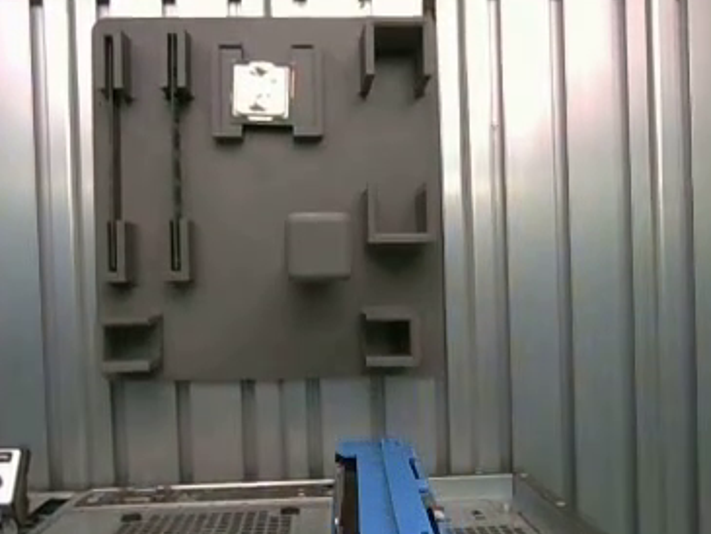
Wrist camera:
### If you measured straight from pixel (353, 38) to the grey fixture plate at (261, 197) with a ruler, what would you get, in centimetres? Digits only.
11.1

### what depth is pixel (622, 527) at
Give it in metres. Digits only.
0.479

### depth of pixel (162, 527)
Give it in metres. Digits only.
0.370

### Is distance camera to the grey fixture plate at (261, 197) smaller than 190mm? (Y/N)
N.

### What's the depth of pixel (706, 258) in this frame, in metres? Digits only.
0.491

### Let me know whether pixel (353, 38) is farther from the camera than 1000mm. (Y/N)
N.

